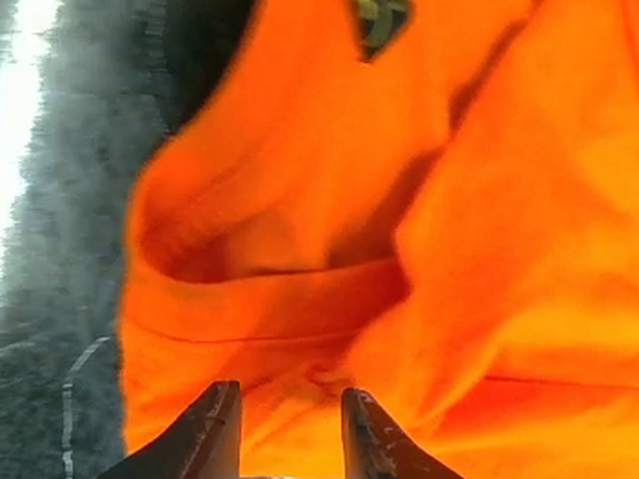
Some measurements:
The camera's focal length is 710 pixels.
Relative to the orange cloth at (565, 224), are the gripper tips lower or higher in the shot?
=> lower
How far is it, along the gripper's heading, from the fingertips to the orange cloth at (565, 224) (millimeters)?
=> ~46 millimeters
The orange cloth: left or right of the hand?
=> right
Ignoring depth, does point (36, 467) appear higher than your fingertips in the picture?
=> no
